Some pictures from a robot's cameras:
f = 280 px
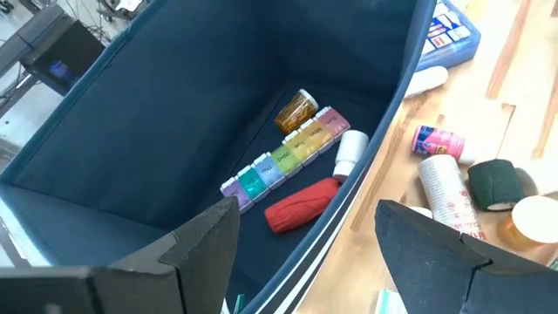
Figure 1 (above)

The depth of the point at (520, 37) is 17.6 in.
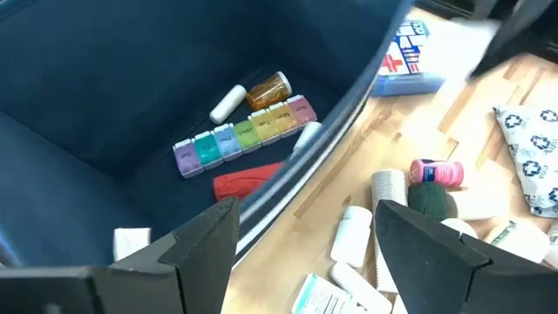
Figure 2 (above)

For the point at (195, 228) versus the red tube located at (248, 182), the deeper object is the red tube located at (248, 182).
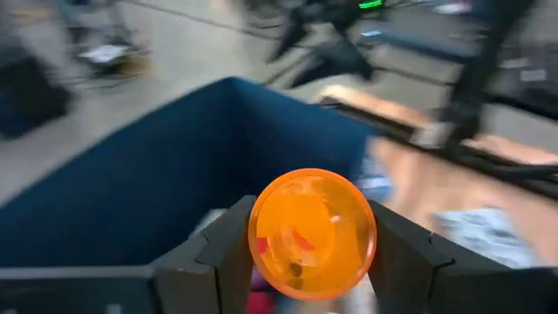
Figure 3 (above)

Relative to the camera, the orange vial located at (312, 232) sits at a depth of 3.3 in.
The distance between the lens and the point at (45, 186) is 12.0 in.
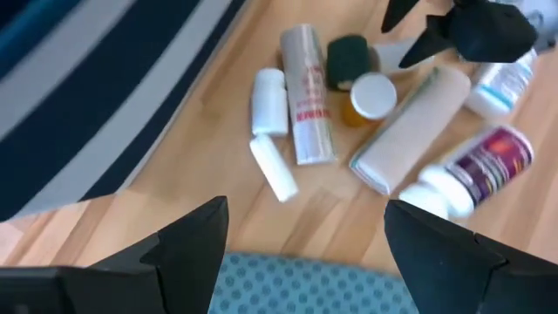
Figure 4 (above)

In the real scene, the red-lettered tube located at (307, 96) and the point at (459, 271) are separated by 10.1 in, point to point.
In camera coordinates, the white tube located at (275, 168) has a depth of 12.4 in.
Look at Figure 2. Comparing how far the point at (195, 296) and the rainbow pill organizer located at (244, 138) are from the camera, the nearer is the point at (195, 296).
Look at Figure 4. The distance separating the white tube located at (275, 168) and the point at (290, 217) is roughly 2.5 in.
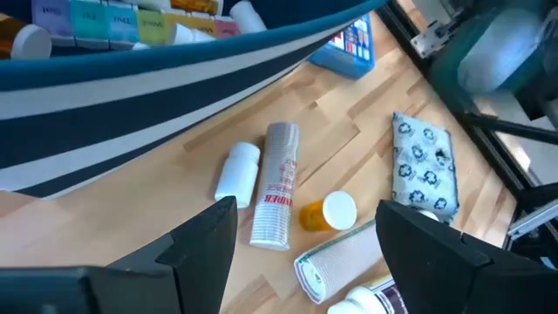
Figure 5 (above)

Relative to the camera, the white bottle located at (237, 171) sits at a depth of 13.0 in.
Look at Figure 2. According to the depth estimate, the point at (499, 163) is 17.0 in from the camera.
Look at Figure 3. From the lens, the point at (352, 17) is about 12.5 in away.
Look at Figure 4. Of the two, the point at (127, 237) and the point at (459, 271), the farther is the point at (127, 237).
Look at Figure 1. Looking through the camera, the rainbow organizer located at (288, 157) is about 17.4 in away.
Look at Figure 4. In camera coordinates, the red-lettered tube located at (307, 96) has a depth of 12.0 in.
